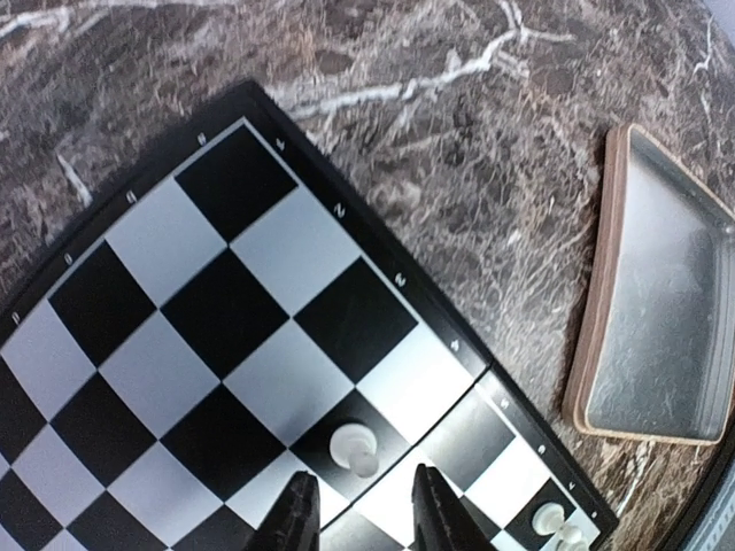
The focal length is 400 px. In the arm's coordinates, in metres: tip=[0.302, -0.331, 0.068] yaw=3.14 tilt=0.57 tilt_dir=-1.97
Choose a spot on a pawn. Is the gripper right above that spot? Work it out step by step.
Pawn: at (353, 444)
Where the gripper would land: (344, 449)
Gap right in the image ≈ 0.003 m
Gap up in the image ≈ 0.000 m
Image right, in the arm's axes = (cos(yaw), sin(yaw)) = (cos(3.14), sin(3.14)) = (-1.000, 0.002)
Image up, in the arm's axes = (-sin(yaw), cos(yaw)) = (-0.002, -1.000)
Move = gap right × image right + gap up × image up = 0.003 × (-1.000, 0.002) + 0.000 × (-0.002, -1.000) = (-0.003, 0.000) m
New position = tip + move = (0.302, -0.331) + (-0.003, 0.000) = (0.299, -0.331) m
Length of the move = √((-0.003)² + 0.000²) = 0.003 m
Lined up (within 0.02 m)? 0.003 < 0.02, so yes
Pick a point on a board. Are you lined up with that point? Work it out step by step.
Board: at (231, 312)
Where the gripper would land: (344, 449)
Gap right in the image ≈ -0.036 m
Gap up in the image ≈ 0.046 m
Image right, in the arm's axes = (cos(yaw), sin(yaw)) = (cos(3.14), sin(3.14)) = (-1.000, 0.002)
Image up, in the arm's axes = (-sin(yaw), cos(yaw)) = (-0.002, -1.000)
Move = gap right × image right + gap up × image up = -0.036 × (-1.000, 0.002) + 0.046 × (-0.002, -1.000) = (0.036, -0.046) m
New position = tip + move = (0.302, -0.331) + (0.036, -0.046) = (0.338, -0.377) m
Length of the move = √(0.036² + (-0.046)²) = 0.058 m
Lined up (within 0.02 m)? 0.058 ≥ 0.02, so no
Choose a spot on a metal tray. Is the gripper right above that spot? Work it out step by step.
Metal tray: at (651, 370)
Where the gripper would land: (344, 449)
Gap right in the image ≈ 0.183 m
Gap up in the image ≈ 0.005 m
Image right, in the arm's axes = (cos(yaw), sin(yaw)) = (cos(3.14), sin(3.14)) = (-1.000, 0.002)
Image up, in the arm's axes = (-sin(yaw), cos(yaw)) = (-0.002, -1.000)
Move = gap right × image right + gap up × image up = 0.183 × (-1.000, 0.002) + 0.005 × (-0.002, -1.000) = (-0.183, -0.005) m
New position = tip + move = (0.302, -0.331) + (-0.183, -0.005) = (0.119, -0.336) m
Length of the move = √((-0.183)² + (-0.005)²) = 0.183 m
Lined up (within 0.02 m)? 0.183 ≥ 0.02, so no
